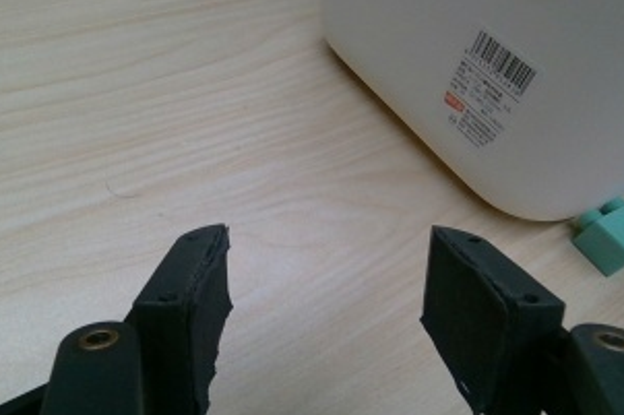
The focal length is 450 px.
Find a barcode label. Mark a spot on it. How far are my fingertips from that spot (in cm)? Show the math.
Where the fingertips would meet: at (329, 269), depth ≈ 11.4 cm
Barcode label: at (509, 67), depth ≈ 14.3 cm
Ahead = object depth − fingertip depth = 14.3 − 11.4 = 2.9 cm
Right of the fingertips ≈ 6.1 cm
Down from the fingertips ≈ -6.3 cm
Distance = √(ahead² + right² + down²) = √(2.9² + 6.1² + (-6.3)²) = 9.2 cm
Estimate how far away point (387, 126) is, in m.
0.21
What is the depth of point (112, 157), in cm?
18.4
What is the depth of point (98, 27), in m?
0.23
